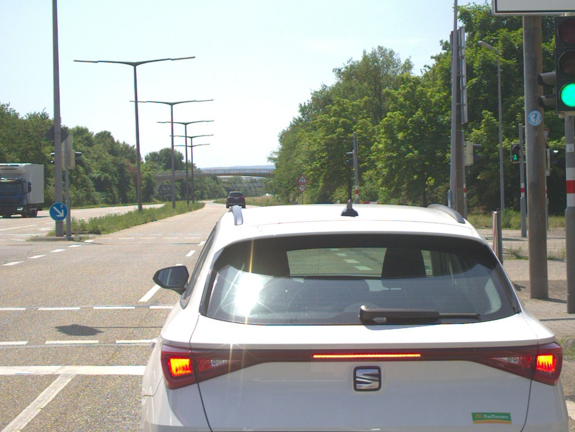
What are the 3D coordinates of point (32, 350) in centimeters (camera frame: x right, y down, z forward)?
(-247, 128, 1189)

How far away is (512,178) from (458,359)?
56.0 m

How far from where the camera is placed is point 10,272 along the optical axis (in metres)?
23.0

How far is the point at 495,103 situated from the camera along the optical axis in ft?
200

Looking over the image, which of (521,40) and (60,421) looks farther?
(521,40)

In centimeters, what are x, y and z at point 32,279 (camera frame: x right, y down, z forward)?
(-437, 109, 2112)

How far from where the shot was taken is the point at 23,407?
8.69 metres

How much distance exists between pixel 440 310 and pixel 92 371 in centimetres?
647

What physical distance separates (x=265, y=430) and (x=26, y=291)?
15.0 metres

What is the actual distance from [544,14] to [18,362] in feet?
29.1

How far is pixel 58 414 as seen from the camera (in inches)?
332

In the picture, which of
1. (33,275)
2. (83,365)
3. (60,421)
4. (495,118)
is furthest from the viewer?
(495,118)

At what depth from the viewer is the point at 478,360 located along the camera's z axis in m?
4.28

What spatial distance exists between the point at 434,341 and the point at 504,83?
57567 millimetres

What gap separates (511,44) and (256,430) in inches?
2301

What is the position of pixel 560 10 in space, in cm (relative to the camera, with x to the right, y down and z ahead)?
(363, -271, 1639)

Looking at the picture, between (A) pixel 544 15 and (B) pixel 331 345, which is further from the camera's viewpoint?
(A) pixel 544 15

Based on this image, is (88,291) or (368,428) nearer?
(368,428)

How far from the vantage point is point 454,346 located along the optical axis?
4333 millimetres

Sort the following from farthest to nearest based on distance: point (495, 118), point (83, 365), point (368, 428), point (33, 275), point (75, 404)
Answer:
point (495, 118) > point (33, 275) > point (83, 365) > point (75, 404) > point (368, 428)

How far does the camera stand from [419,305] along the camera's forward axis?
15.4 ft

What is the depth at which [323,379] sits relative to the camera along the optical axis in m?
4.30

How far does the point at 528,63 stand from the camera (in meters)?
60.3
